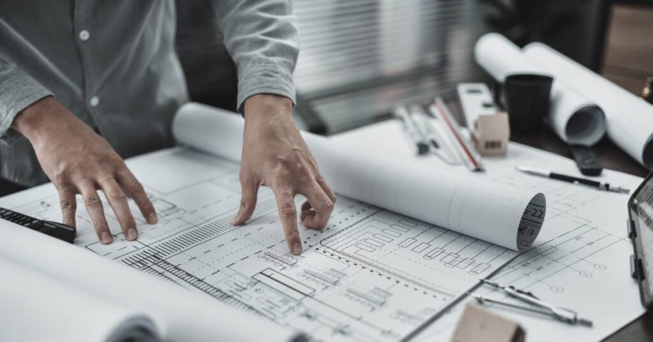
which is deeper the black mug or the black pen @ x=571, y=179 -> the black mug
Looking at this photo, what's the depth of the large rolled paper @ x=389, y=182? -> 111.6 cm
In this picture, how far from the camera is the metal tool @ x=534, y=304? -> 92.5 cm
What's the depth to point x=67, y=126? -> 110.7 cm
